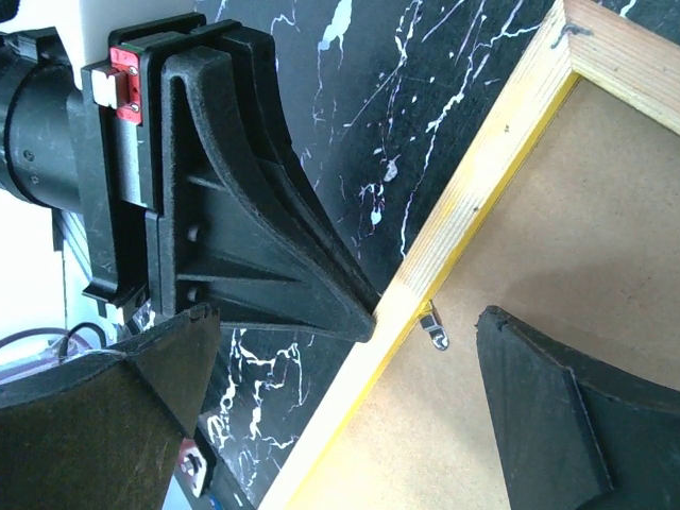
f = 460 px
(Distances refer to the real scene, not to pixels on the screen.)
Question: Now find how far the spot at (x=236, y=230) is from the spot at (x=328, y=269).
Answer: 3.6 centimetres

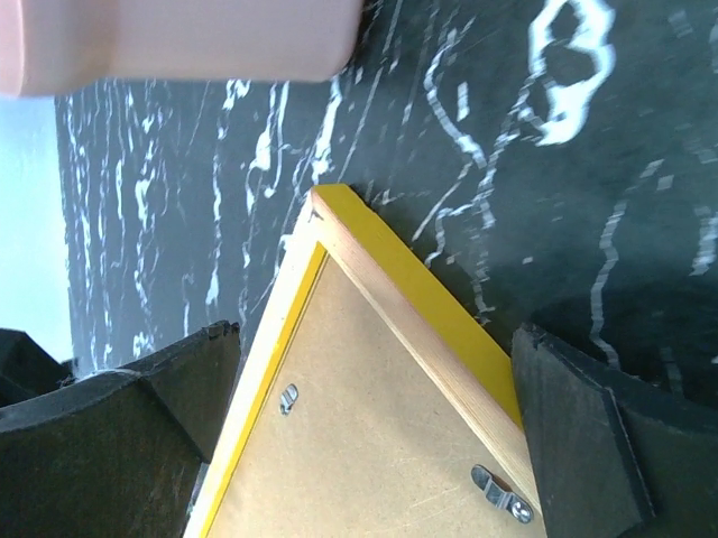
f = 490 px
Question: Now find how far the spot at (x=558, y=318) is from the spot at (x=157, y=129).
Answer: 30.7 centimetres

